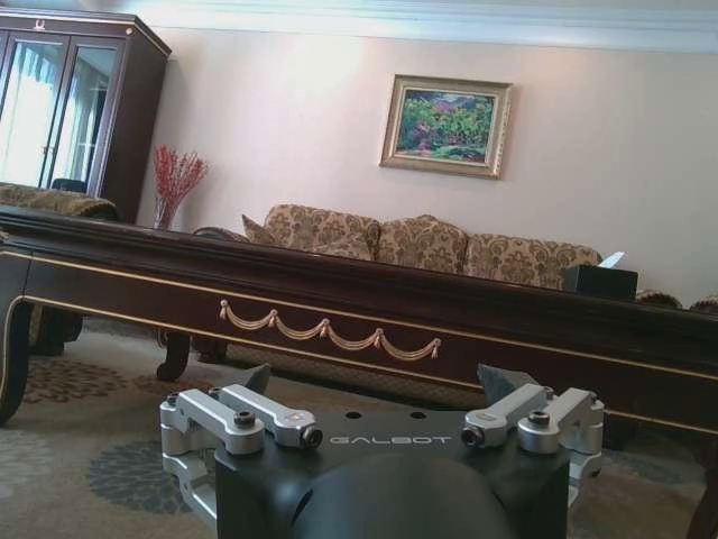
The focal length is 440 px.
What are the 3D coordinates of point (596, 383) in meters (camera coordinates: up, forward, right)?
(-0.199, 0.779, 0.434)

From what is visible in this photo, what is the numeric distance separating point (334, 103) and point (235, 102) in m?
0.772

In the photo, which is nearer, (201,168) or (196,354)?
(196,354)

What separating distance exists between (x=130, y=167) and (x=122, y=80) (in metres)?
0.594

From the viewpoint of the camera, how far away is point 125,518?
0.752m

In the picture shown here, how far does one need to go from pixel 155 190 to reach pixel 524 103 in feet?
8.973

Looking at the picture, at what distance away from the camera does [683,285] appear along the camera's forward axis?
2.614 meters

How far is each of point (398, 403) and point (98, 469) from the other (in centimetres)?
128.1

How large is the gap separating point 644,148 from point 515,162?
0.778 m

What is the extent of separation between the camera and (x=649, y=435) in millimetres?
2164

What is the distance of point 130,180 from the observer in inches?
127.08

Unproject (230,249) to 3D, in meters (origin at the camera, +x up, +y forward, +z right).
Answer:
(0.046, 0.894, -0.249)

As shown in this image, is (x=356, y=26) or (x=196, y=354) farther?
(x=356, y=26)

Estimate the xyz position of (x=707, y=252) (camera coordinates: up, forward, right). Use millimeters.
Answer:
(121, 2606, 2121)

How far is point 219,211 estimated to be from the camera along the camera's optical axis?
323.4 cm

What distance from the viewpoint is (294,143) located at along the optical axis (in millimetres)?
3174

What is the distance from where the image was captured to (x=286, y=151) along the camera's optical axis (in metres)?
3.180

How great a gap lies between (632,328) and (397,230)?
6.535 ft

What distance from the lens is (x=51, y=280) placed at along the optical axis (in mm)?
1004

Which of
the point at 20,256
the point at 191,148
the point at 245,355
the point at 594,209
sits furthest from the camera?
the point at 191,148

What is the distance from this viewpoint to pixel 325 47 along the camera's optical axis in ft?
10.488

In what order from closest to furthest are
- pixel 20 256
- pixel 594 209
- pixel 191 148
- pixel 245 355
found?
pixel 20 256 → pixel 245 355 → pixel 594 209 → pixel 191 148

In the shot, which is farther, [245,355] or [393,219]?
[393,219]
